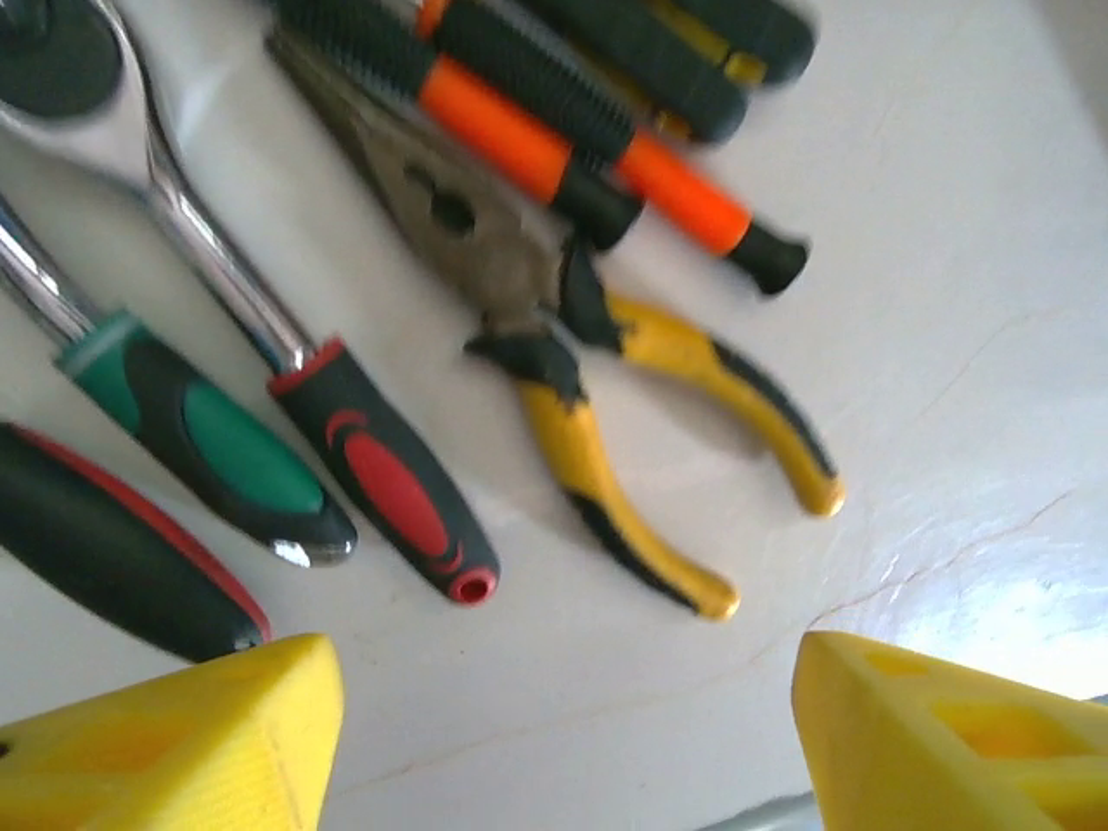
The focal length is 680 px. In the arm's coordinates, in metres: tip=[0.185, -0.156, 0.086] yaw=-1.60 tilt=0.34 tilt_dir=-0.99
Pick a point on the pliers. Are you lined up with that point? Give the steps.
Pliers: at (452, 215)
Going straight down, the gripper lands at: (479, 489)
Offset right in the image: about -0.004 m
Offset up in the image: about 0.062 m
Image right, in the arm's axes = (cos(yaw), sin(yaw)) = (cos(-1.60), sin(-1.60)) = (-0.029, -1.000)
Image up, in the arm's axes = (-sin(yaw), cos(yaw)) = (1.000, -0.029)
Move = offset right * image right + offset up * image up = -0.004 * (-0.029, -1.000) + 0.062 * (1.000, -0.029) = (0.062, 0.002) m
Target = tip + move = (0.185, -0.156) + (0.062, 0.002) = (0.247, -0.154) m
Distance to move = sqrt(0.062^2 + 0.002^2) = 0.062 m
Lined up (within 0.02 m)? 0.062 >= 0.02, so no
